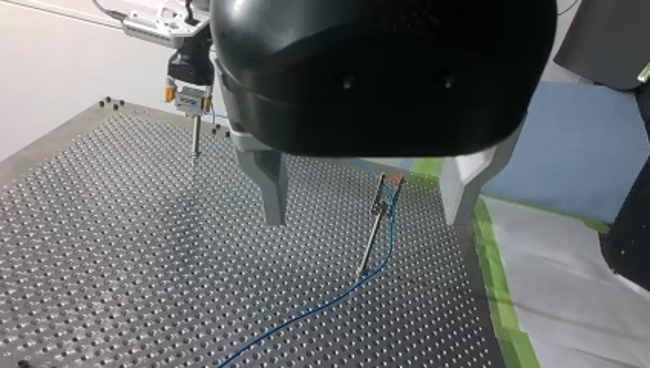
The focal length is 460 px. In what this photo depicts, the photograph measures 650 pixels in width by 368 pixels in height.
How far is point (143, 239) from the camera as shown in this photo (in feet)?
2.153

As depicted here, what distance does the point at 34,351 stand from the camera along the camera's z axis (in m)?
0.474

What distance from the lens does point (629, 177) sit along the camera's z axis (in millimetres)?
1184

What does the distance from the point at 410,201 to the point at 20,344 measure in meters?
0.673

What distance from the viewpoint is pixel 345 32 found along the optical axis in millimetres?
94

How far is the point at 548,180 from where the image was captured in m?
1.197

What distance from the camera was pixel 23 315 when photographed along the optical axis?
20.00 inches

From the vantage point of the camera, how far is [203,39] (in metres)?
0.735

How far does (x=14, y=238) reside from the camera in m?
0.604

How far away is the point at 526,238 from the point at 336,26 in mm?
918

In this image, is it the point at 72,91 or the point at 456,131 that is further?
the point at 72,91

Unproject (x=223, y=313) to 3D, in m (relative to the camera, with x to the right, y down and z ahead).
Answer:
(-0.132, 0.142, 0.574)

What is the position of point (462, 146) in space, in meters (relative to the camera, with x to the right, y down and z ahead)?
(0.033, -0.013, 0.117)

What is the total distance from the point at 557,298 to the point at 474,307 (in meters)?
0.183

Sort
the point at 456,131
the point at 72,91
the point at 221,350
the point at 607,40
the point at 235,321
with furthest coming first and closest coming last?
the point at 72,91 → the point at 607,40 → the point at 235,321 → the point at 221,350 → the point at 456,131

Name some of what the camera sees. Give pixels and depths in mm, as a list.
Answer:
- post (370, 243): 680 mm

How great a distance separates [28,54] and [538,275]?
1573 millimetres

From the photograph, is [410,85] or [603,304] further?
[603,304]
